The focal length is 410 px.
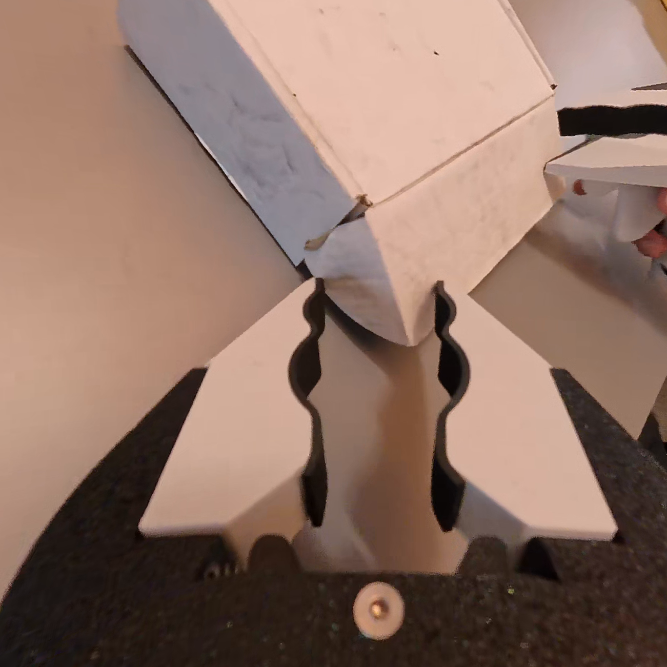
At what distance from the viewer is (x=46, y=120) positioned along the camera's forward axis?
0.473 feet

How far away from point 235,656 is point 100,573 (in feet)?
0.082

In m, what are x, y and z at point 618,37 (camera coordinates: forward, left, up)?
(0.391, -0.299, 0.309)

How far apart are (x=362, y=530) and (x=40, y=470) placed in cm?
10.1

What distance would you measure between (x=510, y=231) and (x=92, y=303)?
0.542 feet

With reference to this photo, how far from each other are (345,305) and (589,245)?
0.698 feet

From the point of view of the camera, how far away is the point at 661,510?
60 millimetres

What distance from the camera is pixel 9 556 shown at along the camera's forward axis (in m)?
0.115

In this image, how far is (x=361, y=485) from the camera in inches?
6.18

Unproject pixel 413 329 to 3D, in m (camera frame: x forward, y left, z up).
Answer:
(0.147, -0.030, 0.002)

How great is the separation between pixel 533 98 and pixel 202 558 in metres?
0.218

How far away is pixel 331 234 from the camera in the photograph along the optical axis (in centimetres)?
13.8

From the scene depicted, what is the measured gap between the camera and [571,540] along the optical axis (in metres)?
0.058

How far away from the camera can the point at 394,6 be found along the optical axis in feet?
0.502

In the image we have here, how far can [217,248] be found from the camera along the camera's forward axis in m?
0.157

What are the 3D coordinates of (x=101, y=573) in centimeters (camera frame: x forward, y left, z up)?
(6.2, 3.1, -3.3)

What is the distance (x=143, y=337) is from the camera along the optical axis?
14.0cm
